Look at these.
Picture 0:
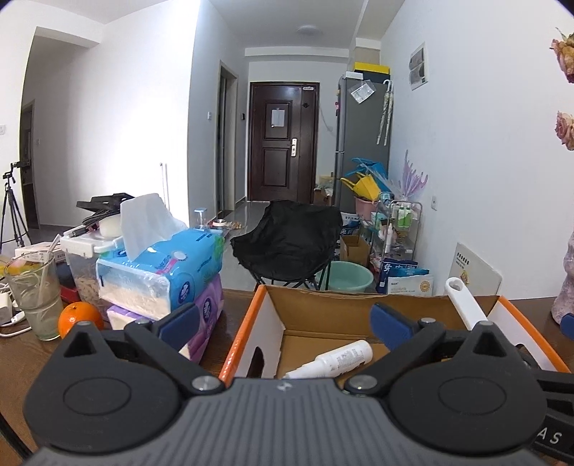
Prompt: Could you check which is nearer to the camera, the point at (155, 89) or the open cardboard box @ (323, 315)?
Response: the open cardboard box @ (323, 315)

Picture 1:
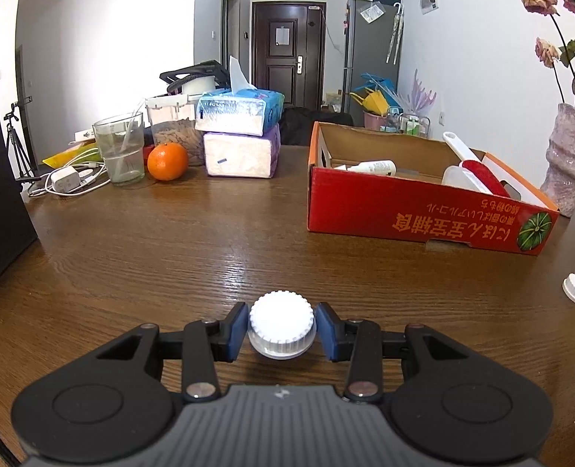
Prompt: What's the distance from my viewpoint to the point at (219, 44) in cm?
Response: 264.6 cm

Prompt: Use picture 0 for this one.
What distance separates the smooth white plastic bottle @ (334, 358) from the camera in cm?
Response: 25.0 cm

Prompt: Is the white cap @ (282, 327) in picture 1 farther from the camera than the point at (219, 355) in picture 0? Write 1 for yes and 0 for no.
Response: 0

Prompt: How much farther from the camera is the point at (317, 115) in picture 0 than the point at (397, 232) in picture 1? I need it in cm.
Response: 384.8 cm

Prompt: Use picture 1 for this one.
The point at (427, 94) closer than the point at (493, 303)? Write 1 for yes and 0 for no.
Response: 0

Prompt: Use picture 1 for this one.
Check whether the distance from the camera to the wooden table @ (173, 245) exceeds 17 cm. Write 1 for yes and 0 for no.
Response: 1

